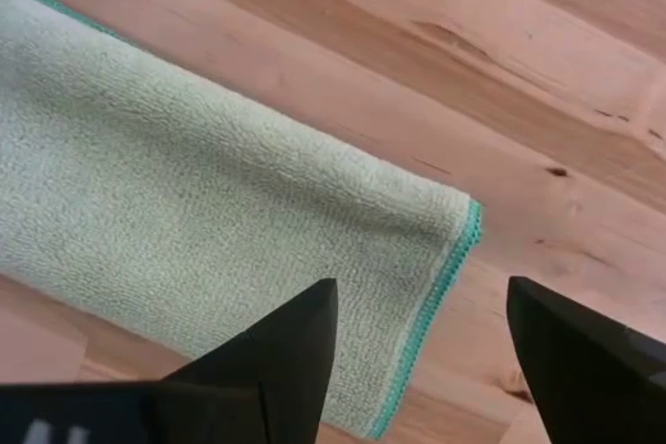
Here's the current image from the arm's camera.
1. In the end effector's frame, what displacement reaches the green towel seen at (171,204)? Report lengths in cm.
About 9.2 centimeters left, 0.8 centimeters up and 5.2 centimeters forward.
